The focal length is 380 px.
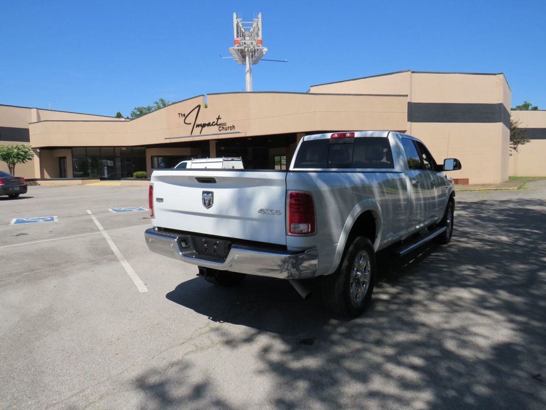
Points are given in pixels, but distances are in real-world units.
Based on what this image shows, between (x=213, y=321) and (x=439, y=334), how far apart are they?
7.54 ft

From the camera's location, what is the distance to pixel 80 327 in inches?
157

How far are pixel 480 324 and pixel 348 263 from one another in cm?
151

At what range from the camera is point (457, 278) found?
17.5ft

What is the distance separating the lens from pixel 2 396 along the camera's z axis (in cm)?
281

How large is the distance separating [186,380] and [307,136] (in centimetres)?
410

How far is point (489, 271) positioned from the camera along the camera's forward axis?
5609 millimetres

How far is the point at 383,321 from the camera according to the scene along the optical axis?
399 cm

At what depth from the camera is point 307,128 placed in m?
25.5

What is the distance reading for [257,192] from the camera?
3391 mm

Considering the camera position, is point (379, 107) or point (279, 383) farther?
point (379, 107)

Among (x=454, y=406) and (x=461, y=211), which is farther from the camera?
(x=461, y=211)

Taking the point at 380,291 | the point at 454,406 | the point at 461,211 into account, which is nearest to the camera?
the point at 454,406

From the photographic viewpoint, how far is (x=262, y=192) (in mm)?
3359

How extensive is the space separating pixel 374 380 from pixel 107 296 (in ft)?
11.8

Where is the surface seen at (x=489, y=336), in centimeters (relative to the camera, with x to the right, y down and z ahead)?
(208, 126, 362)

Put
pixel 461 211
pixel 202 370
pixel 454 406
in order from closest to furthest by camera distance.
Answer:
1. pixel 454 406
2. pixel 202 370
3. pixel 461 211

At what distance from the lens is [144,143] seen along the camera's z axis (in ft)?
115

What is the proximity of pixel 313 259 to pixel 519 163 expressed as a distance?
4692 cm

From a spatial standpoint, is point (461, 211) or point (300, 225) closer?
point (300, 225)

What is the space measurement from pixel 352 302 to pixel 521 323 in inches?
68.4

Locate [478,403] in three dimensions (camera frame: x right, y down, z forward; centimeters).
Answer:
(144, 139, 264)

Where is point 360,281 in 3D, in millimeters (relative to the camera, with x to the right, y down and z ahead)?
(963, 840, 4137)
